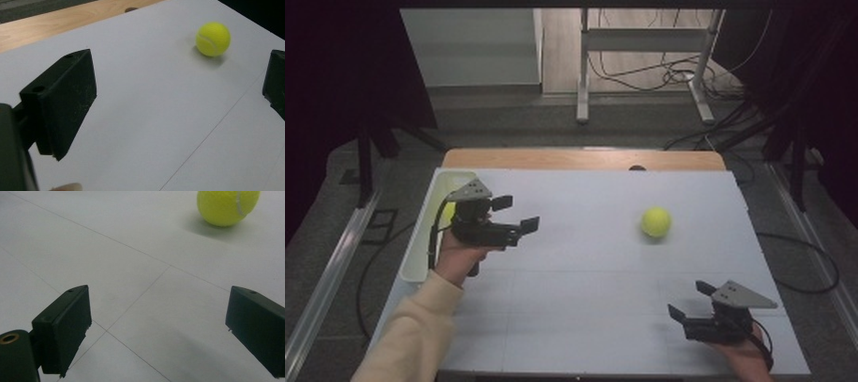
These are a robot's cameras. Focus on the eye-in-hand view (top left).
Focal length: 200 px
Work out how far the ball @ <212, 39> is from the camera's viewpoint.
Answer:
37.2 cm
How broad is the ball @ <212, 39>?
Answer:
6.4 cm
